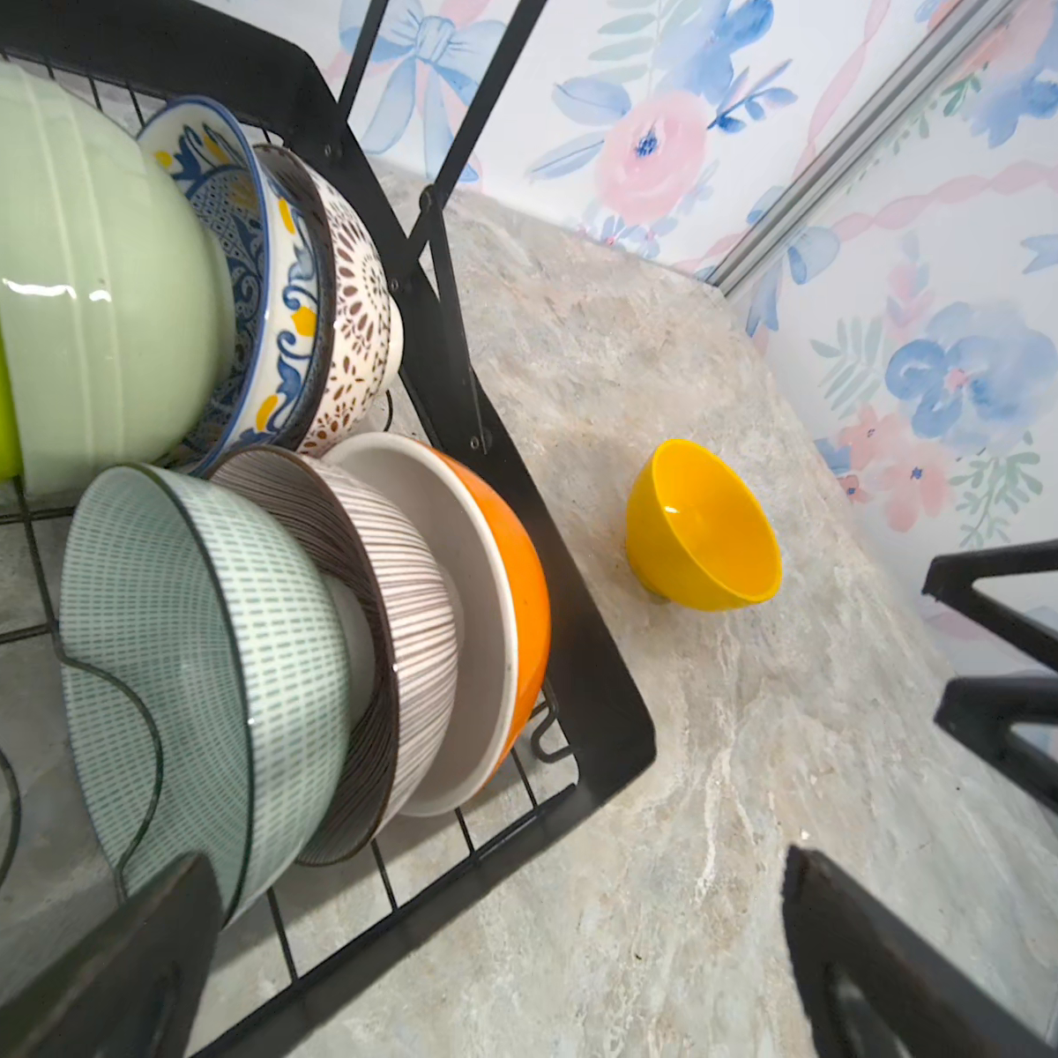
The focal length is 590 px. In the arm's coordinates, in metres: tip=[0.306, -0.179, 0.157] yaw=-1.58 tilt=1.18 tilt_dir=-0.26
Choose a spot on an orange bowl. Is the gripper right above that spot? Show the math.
Orange bowl: at (520, 567)
Going straight down, the gripper lands at: (283, 943)
Offset right in the image ≈ 0.021 m
Offset up in the image ≈ 0.078 m
Image right, in the arm's axes = (cos(yaw), sin(yaw)) = (cos(-1.58), sin(-1.58)) = (-0.009, -1.000)
Image up, in the arm's axes = (-sin(yaw), cos(yaw)) = (1.000, -0.009)
Move = offset right * image right + offset up * image up = 0.021 * (-0.009, -1.000) + 0.078 * (1.000, -0.009) = (0.078, -0.022) m
Goal = tip + move = (0.306, -0.179) + (0.078, -0.022) = (0.384, -0.201) m
Length of the move = sqrt(0.078^2 + (-0.022)^2) = 0.081 m
Lined up (within 0.02 m)? 0.081 >= 0.02, so no
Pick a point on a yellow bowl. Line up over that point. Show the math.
Yellow bowl: at (703, 570)
Going straight down, the gripper lands at: (283, 943)
Offset right in the image ≈ 0.178 m
Offset up in the image ≈ 0.166 m
Image right, in the arm's axes = (cos(yaw), sin(yaw)) = (cos(-1.58), sin(-1.58)) = (-0.009, -1.000)
Image up, in the arm's axes = (-sin(yaw), cos(yaw)) = (1.000, -0.009)
Move = offset right * image right + offset up * image up = 0.178 * (-0.009, -1.000) + 0.166 * (1.000, -0.009) = (0.164, -0.179) m
Goal = tip + move = (0.306, -0.179) + (0.164, -0.179) = (0.470, -0.358) m
Length of the move = sqrt(0.164^2 + (-0.179)^2) = 0.243 m
Lined up to begin with (within 0.02 m)? 0.243 >= 0.02, so no
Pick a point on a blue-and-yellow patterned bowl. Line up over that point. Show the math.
Blue-and-yellow patterned bowl: at (191, 137)
Going straight down, the gripper lands at: (283, 943)
Offset right in the image ≈ -0.102 m
Offset up in the image ≈ 0.202 m
Image right, in the arm's axes = (cos(yaw), sin(yaw)) = (cos(-1.58), sin(-1.58)) = (-0.009, -1.000)
Image up, in the arm's axes = (-sin(yaw), cos(yaw)) = (1.000, -0.009)
Move = offset right * image right + offset up * image up = -0.102 * (-0.009, -1.000) + 0.202 * (1.000, -0.009) = (0.203, 0.100) m
Goal = tip + move = (0.306, -0.179) + (0.203, 0.100) = (0.509, -0.079) m
Length of the move = sqrt(0.203^2 + 0.100^2) = 0.226 m
Lined up to begin with (within 0.02 m)? 0.226 >= 0.02, so no
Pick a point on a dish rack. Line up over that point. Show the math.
Dish rack: at (144, 53)
Going straight down, the gripper lands at: (283, 943)
Offset right in the image ≈ -0.160 m
Offset up in the image ≈ 0.349 m
Image right, in the arm's axes = (cos(yaw), sin(yaw)) = (cos(-1.58), sin(-1.58)) = (-0.009, -1.000)
Image up, in the arm's axes = (-sin(yaw), cos(yaw)) = (1.000, -0.009)
Move = offset right * image right + offset up * image up = -0.160 * (-0.009, -1.000) + 0.349 * (1.000, -0.009) = (0.350, 0.157) m
Goal = tip + move = (0.306, -0.179) + (0.350, 0.157) = (0.656, -0.022) m
Length of the move = sqrt(0.350^2 + 0.157^2) = 0.384 m
Lined up to begin with (within 0.02 m)? 0.384 >= 0.02, so no
